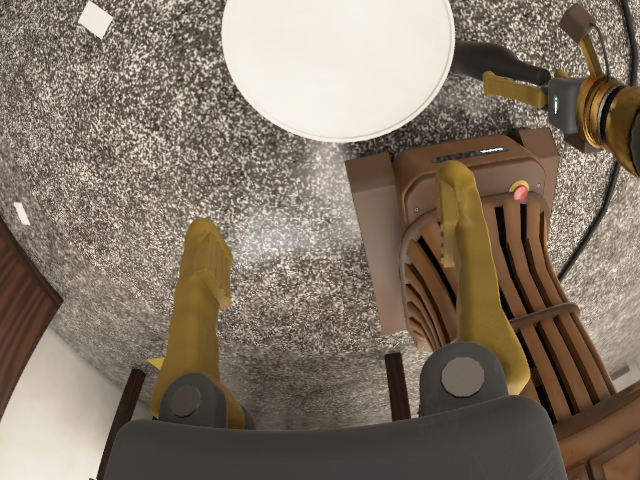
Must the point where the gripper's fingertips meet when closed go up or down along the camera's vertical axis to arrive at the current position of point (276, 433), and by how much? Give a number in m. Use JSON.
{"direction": "down", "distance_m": 0.045}

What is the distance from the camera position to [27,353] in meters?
0.733

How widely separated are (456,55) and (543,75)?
218mm

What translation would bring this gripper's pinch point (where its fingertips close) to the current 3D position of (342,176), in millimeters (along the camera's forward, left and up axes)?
(529, -49, 132)

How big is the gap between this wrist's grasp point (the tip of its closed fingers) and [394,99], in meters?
0.275

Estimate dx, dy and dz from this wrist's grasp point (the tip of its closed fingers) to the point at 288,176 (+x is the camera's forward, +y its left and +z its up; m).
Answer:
(0.531, 0.074, 0.132)

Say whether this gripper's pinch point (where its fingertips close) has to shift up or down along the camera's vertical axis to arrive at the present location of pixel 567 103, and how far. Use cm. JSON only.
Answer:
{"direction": "up", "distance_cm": 10.3}

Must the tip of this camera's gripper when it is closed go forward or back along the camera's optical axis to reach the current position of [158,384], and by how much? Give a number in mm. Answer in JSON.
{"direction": "back", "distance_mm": 66}

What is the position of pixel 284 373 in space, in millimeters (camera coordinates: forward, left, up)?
(1237, 159, -597)

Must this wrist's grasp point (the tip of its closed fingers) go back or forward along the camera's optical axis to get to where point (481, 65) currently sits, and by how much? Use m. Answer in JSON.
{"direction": "forward", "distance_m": 0.224}

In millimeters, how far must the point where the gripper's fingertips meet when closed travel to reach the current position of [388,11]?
296

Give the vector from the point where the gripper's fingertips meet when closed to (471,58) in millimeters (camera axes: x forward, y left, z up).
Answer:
(245, -245, 284)

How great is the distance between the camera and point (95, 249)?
0.816 metres

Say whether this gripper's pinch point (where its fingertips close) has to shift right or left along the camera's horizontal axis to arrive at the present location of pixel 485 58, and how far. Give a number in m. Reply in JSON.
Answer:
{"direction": "right", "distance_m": 0.249}

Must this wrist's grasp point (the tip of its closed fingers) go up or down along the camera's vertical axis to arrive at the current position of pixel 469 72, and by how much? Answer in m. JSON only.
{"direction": "up", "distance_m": 0.276}

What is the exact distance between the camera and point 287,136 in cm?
60.7

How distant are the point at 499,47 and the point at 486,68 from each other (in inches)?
1.69

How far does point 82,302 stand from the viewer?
3.313 ft

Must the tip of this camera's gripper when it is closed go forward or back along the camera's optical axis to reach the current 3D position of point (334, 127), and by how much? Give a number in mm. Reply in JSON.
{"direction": "forward", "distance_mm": 228}
